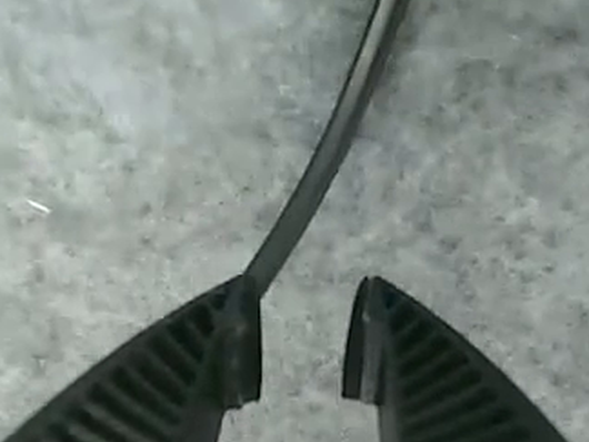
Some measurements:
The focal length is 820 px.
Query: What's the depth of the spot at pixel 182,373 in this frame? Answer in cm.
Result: 10.9 cm.
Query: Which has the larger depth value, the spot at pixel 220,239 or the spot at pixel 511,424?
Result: The spot at pixel 220,239.
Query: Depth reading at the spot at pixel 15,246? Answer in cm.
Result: 16.6 cm.
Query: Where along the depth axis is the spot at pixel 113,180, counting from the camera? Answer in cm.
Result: 15.8 cm.
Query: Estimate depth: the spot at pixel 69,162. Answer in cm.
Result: 15.7 cm.
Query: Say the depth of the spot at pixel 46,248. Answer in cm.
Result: 16.6 cm.
